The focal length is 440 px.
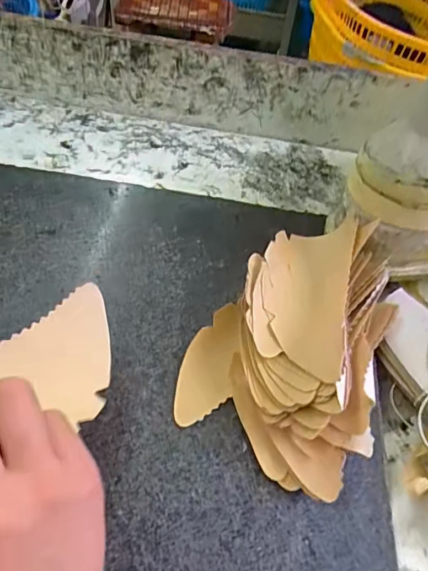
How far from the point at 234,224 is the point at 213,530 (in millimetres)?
266

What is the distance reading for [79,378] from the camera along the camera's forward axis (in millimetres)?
278

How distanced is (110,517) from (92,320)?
0.413 ft

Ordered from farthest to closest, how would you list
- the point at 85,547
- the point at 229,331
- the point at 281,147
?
the point at 281,147 > the point at 229,331 > the point at 85,547

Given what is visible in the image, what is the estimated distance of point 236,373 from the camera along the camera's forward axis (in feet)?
1.094

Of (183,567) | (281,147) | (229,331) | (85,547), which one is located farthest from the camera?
(281,147)

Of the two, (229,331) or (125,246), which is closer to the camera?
(229,331)

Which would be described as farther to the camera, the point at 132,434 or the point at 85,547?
the point at 132,434

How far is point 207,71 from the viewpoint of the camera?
50.9cm

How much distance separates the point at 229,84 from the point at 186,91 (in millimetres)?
58

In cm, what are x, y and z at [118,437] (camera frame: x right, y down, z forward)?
(-6.7, 10.6, 30.7)

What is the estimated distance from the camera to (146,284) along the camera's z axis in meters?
0.383

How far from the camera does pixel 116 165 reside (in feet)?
1.652

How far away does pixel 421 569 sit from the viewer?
0.959 feet

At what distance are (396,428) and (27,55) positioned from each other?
56.9 centimetres

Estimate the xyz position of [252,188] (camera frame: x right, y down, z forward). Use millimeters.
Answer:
(44, -112, 500)

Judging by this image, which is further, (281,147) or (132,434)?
(281,147)

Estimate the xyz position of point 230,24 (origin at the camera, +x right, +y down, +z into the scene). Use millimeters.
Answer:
(49, -786, 1302)

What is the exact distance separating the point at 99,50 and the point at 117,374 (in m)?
0.384

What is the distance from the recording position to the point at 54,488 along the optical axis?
0.181 meters

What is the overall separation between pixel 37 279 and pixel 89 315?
105 millimetres

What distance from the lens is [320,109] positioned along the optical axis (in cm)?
52.7

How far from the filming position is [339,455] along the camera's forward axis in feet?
0.945
